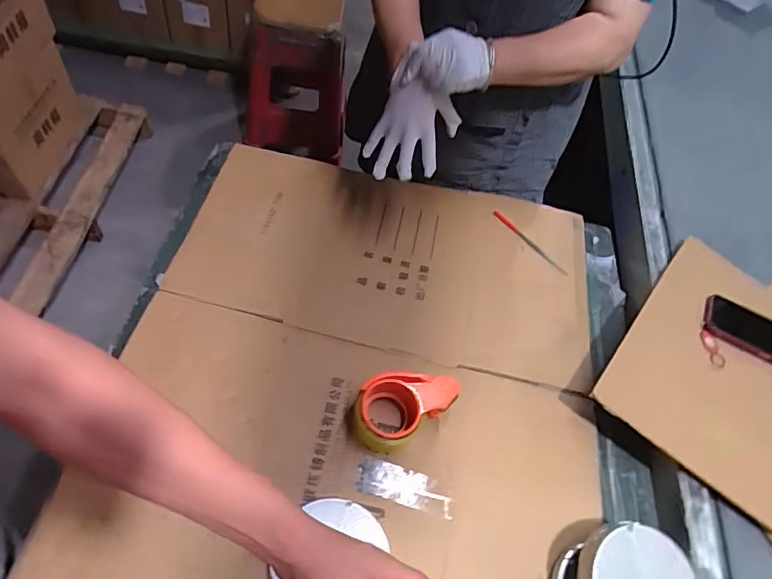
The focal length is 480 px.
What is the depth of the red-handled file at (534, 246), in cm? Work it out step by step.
Edges: (494, 211), (565, 274)
True size ≈ 17.7 cm
Size in the image = √((565 - 494)² + (274 - 211)²) = 95 px
Distance from the camera = focal length · true size / size in the image = 480 · 17.7 / 95 = 89.4 cm
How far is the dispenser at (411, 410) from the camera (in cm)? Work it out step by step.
Edges: (362, 444), (449, 376)
True size ≈ 15.2 cm
Size in the image = √((449 - 362)² + (444 - 376)²) = 110 px
Distance from the camera = focal length · true size / size in the image = 480 · 15.2 / 110 = 66.3 cm
